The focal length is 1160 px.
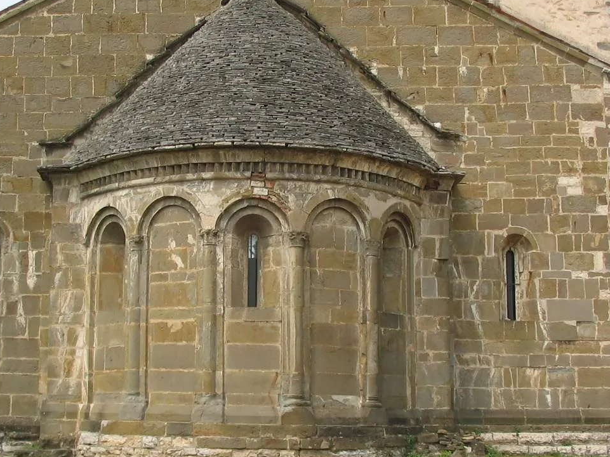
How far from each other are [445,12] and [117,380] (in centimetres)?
874

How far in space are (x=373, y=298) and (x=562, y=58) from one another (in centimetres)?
616

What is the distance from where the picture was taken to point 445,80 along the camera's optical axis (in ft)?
66.6

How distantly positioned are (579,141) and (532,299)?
287 cm

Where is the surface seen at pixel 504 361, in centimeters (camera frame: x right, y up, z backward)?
(331, -221, -1942)

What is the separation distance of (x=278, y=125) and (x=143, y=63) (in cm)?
423

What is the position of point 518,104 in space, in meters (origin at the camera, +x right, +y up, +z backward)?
(3.70, 2.15, -20.25)

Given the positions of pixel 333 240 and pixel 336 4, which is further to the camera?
pixel 336 4

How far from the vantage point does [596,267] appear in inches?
778

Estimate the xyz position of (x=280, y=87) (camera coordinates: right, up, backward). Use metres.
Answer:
(-0.38, 2.16, -17.77)

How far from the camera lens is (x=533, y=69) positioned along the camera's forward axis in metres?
20.4

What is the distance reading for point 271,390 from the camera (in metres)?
16.5

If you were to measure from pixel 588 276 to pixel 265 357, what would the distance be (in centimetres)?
631

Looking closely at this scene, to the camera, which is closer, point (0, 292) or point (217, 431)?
point (217, 431)

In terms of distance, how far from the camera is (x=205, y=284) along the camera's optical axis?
54.6 ft

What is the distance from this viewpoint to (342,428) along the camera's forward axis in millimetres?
16653

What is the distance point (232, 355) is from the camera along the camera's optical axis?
1652 cm

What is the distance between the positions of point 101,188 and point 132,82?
9.20 feet

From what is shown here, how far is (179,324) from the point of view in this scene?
16.8 m

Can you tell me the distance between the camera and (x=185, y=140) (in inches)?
661

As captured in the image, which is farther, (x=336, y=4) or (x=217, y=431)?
(x=336, y=4)
